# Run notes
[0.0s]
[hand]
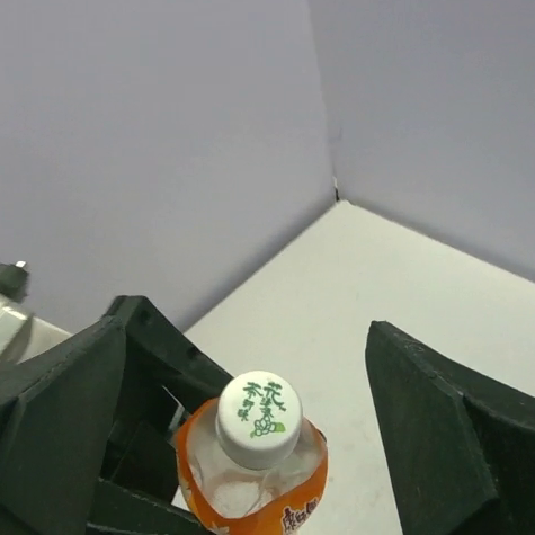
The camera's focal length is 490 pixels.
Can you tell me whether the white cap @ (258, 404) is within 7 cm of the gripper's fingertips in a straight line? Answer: yes
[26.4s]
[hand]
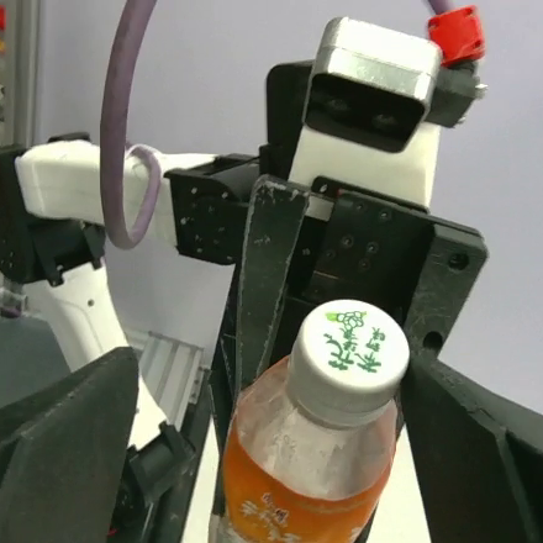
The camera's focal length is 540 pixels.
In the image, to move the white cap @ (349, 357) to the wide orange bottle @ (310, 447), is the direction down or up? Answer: down
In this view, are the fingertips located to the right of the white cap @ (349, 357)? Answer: no
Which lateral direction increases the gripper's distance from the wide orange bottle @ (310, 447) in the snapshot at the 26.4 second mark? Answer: left
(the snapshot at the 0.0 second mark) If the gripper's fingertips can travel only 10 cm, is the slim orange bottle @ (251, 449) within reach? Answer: yes
